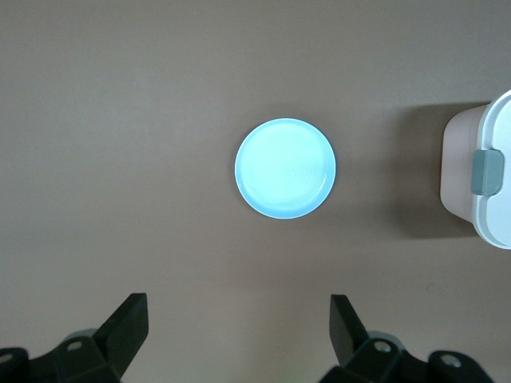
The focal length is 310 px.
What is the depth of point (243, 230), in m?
0.61
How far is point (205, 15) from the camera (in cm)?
54.3
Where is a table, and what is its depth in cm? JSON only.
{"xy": [237, 329], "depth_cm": 64.7}
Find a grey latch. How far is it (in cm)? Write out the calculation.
Position in the image: (485, 171)
Edge pixels: (486, 196), (489, 149)
Apparent span = √((489 − 486)² + (196 − 149)²) = 47 px
Physical span ≈ 6.6 cm
Distance = focal length × physical span ÷ apparent span = 310 × 6.6 ÷ 47 = 43.5 cm
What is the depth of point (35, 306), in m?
0.64
